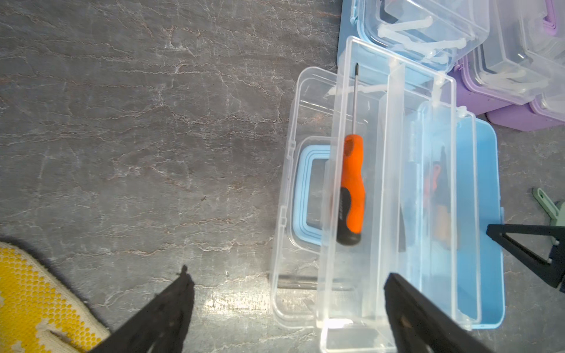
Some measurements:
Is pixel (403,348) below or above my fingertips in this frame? below
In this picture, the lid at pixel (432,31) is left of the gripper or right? right
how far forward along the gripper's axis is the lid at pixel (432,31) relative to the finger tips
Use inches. 8.8
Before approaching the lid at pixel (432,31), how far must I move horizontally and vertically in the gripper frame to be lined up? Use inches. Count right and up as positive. [7.1, 4.9]
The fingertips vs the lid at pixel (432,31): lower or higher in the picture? lower
